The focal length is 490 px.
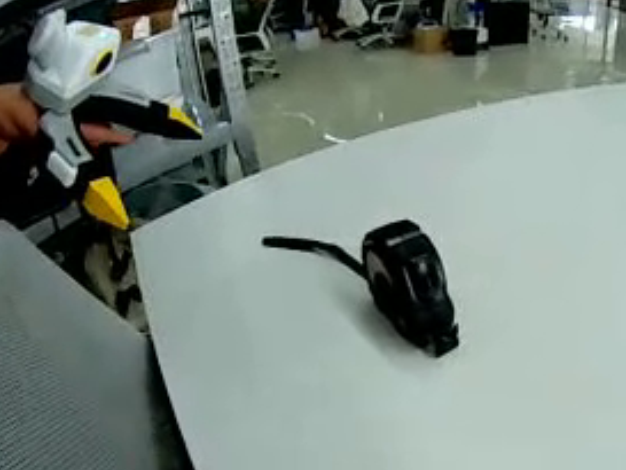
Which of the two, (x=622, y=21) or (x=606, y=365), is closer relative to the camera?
(x=606, y=365)

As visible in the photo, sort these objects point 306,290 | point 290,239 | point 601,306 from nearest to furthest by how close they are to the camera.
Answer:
1. point 601,306
2. point 306,290
3. point 290,239

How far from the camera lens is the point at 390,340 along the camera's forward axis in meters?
0.399

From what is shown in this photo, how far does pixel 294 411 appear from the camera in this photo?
358 mm

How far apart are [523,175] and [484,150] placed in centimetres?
9.8

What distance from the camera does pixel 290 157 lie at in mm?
3041

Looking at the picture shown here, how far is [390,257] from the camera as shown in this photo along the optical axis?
0.371 meters

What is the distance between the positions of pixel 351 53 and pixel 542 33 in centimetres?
219.4

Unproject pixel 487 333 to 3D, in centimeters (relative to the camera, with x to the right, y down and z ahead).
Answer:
(14.5, 8.1, 38.1)

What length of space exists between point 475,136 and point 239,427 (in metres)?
0.589

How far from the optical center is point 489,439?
29.6 centimetres

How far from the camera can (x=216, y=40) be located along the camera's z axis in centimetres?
109.1

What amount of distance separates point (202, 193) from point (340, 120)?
1.964 metres

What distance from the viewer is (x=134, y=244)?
67.4 cm

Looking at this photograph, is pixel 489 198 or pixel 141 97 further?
pixel 489 198

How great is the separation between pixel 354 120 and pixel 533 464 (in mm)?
3268

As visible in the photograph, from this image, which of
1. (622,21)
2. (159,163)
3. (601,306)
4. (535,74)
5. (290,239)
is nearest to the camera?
(601,306)

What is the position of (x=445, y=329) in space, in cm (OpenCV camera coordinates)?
(10.5, 7.4, 37.0)

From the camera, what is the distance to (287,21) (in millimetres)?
5996

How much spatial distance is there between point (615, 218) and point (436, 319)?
0.298 m

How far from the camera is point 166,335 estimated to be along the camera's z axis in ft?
1.563

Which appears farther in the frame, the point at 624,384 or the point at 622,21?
the point at 622,21

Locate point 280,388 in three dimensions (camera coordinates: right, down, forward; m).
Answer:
(-0.029, 0.122, 0.381)
